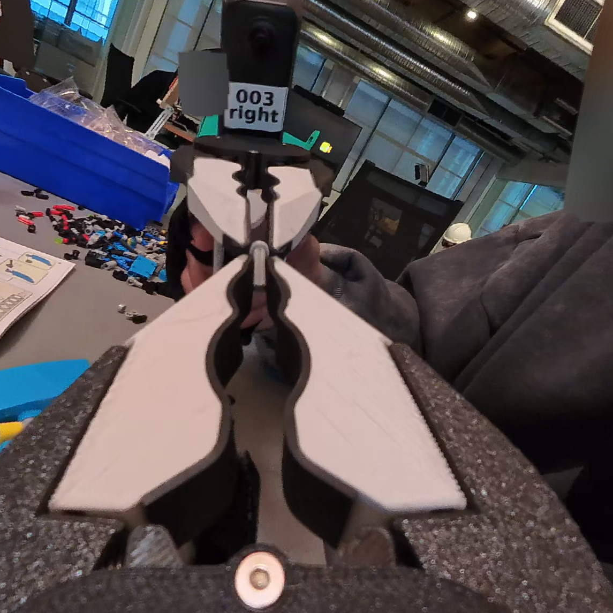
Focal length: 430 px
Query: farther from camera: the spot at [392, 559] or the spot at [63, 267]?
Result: the spot at [63, 267]
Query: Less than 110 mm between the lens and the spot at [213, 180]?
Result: no
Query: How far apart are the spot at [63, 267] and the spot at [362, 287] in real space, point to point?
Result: 276 mm
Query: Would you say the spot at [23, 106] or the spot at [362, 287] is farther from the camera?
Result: the spot at [23, 106]
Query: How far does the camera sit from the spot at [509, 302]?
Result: 398 mm
